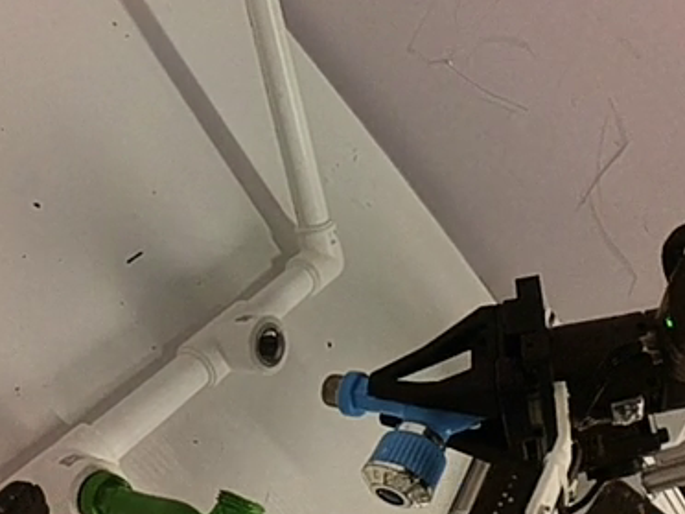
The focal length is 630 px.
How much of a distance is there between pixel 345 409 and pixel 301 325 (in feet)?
0.486

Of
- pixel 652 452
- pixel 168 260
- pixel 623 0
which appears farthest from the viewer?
pixel 623 0

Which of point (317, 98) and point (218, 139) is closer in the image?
point (218, 139)

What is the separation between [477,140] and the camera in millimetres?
651

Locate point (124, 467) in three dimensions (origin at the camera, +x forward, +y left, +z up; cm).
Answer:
(34.8, 12.9, -12.8)

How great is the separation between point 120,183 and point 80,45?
0.416 feet

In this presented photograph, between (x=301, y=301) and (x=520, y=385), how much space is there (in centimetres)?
21.9

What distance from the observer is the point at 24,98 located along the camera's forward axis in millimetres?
397

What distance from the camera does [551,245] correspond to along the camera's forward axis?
67.5 cm

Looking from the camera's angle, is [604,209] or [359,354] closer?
[359,354]

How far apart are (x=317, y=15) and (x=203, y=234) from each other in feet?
1.069

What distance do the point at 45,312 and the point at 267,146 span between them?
265mm

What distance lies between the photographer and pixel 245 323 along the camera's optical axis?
15.37 inches

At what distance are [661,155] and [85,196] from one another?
52.9 centimetres

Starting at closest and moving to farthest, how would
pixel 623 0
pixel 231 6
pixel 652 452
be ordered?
1. pixel 652 452
2. pixel 623 0
3. pixel 231 6

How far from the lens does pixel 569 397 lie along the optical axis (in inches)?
11.75

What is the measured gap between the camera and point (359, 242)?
22.98 inches

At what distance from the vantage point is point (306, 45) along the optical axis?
680 mm

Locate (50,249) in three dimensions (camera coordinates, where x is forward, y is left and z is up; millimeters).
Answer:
(372, 187, 2)

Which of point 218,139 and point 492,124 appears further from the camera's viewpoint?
point 492,124

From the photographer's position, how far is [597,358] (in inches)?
11.68

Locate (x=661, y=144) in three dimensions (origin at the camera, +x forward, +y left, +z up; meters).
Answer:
(0.565, -0.321, 0.107)

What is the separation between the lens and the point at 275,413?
1.444 feet
